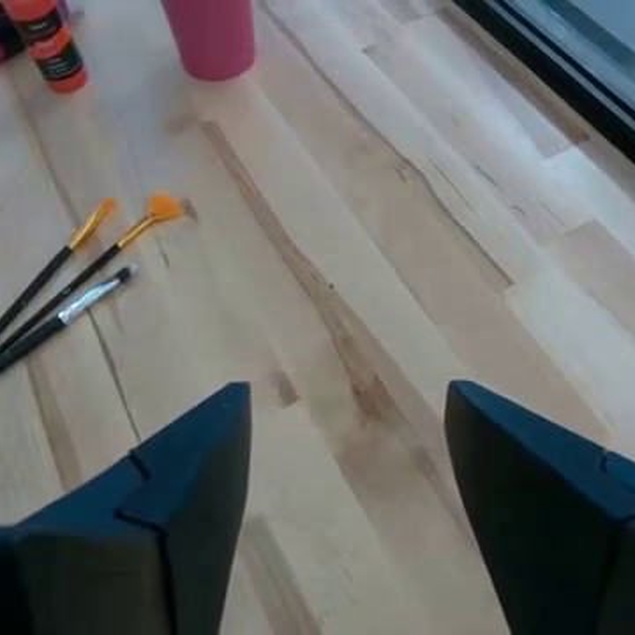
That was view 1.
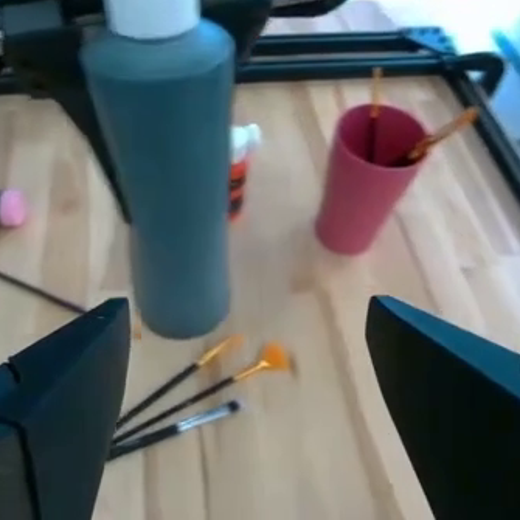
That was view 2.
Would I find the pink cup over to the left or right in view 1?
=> Left
